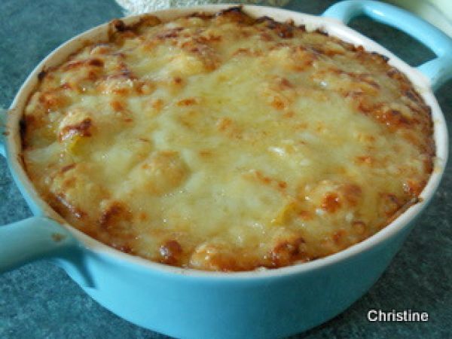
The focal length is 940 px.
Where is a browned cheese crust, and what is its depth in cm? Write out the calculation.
Location: (227, 141)
Edge pixels: (22, 135), (432, 150)
Size in the image = √((432 − 22)² + (150 − 135)²) = 410 px
Physical size ≈ 20.1 cm
Distance from the camera = focal length × physical size ÷ size in the image = 940 × 20.1 ÷ 410 = 46.1 cm
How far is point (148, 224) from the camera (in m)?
0.423
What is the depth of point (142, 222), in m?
0.423
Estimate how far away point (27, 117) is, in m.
0.469
